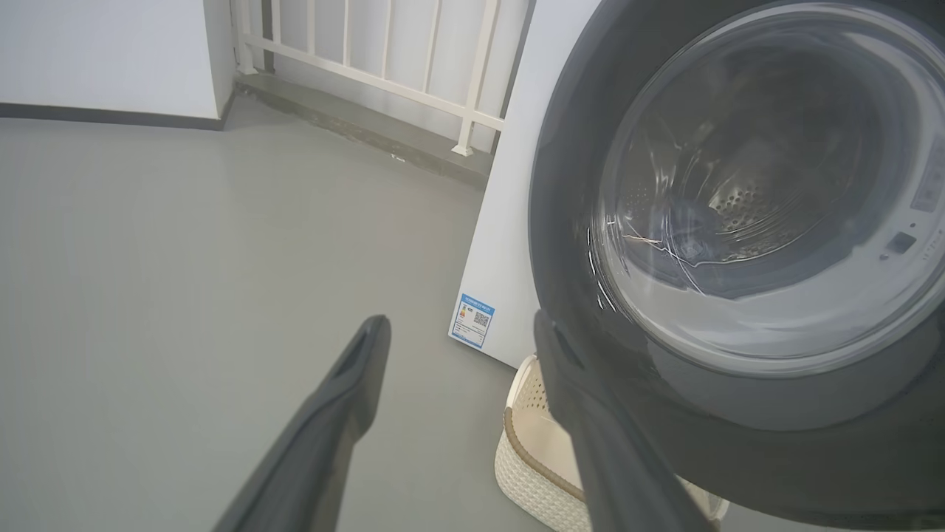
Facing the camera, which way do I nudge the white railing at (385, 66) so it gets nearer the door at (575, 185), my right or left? left
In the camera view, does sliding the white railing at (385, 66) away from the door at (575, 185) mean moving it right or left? left
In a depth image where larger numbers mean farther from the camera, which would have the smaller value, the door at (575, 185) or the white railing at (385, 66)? the door
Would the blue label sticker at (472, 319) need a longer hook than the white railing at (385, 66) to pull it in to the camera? no
